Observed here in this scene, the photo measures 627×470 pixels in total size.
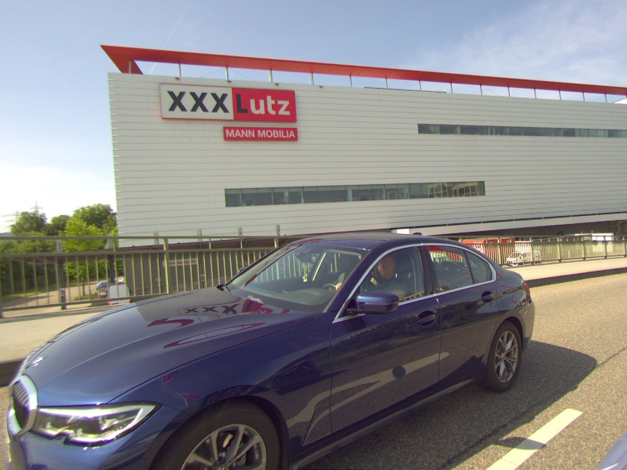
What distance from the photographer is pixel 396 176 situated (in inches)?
2397

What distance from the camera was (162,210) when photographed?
51368 millimetres

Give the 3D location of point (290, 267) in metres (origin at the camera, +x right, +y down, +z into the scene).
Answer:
(-0.23, 0.31, 3.89)

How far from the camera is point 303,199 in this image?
5668 centimetres

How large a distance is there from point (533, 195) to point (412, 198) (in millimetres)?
24873

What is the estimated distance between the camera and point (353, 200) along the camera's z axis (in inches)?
2313

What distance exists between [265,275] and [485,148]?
70407 millimetres

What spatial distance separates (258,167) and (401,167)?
73.6 feet

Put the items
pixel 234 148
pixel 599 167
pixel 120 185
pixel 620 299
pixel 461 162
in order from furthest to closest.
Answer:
pixel 599 167
pixel 461 162
pixel 234 148
pixel 120 185
pixel 620 299

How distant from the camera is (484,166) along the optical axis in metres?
65.7

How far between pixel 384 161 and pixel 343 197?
29.1 feet

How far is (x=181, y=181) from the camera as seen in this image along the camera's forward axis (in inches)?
2050

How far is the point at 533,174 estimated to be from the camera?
68.6 meters

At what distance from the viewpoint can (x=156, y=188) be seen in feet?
168

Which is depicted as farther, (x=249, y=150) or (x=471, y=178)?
(x=471, y=178)

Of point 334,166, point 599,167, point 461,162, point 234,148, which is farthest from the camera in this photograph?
point 599,167

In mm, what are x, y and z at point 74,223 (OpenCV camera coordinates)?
(-31488, -1506, 52817)

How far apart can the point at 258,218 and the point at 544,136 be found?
5448 centimetres

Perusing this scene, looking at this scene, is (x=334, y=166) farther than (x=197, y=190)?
Yes

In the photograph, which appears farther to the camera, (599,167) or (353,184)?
(599,167)

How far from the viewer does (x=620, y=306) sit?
755 centimetres

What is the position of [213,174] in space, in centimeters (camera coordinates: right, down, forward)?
(-1349, -792, 5320)

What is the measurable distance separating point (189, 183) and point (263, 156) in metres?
10.6
